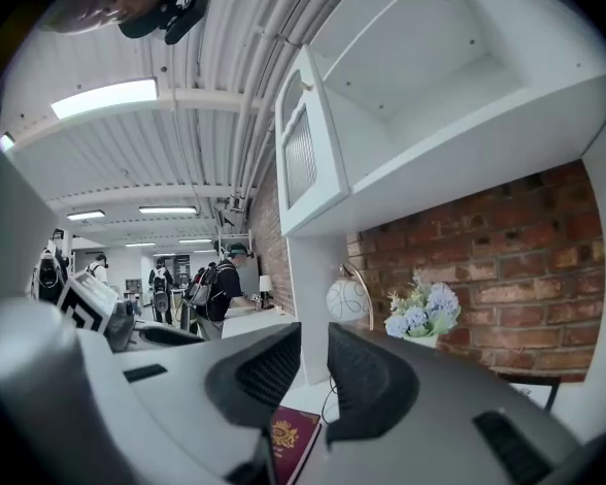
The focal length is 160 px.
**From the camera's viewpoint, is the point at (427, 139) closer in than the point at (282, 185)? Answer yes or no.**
yes

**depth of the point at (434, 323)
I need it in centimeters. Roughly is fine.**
21 cm

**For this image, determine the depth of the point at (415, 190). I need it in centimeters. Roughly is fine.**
22 cm

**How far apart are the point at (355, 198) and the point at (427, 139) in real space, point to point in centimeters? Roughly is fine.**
14 cm

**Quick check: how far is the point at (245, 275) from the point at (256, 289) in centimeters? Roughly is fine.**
29 cm

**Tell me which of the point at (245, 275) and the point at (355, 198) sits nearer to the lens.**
the point at (355, 198)

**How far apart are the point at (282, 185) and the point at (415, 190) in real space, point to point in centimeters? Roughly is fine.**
37 cm

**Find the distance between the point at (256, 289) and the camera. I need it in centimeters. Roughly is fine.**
243 cm

